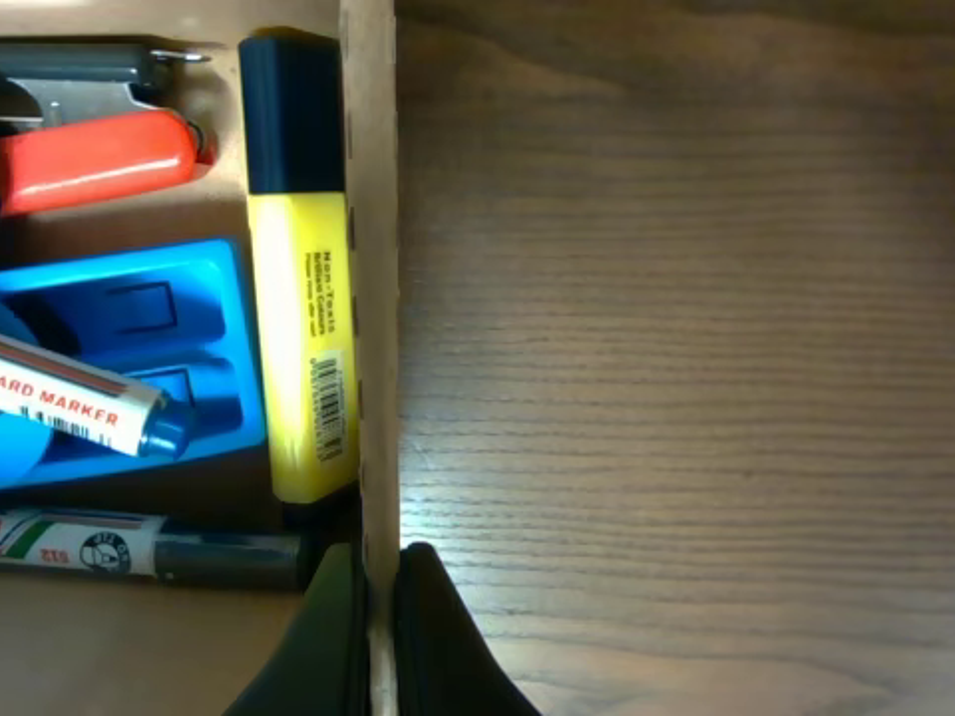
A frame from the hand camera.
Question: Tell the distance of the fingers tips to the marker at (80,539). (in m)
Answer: 0.10m, roughly.

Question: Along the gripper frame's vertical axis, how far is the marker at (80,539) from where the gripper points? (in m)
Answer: It's 0.04m down in the gripper's frame.

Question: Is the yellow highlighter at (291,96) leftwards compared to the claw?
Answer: Yes

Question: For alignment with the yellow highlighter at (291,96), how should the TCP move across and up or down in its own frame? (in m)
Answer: Move 0.02m to the left and 0.06m up.

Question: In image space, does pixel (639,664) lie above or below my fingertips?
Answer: Pixel (639,664) appears below the fingertips in the camera image.

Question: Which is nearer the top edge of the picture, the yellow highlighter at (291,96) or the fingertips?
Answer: The yellow highlighter at (291,96) is closer to the top edge than the fingertips.

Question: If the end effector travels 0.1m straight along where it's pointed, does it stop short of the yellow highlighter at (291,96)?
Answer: No

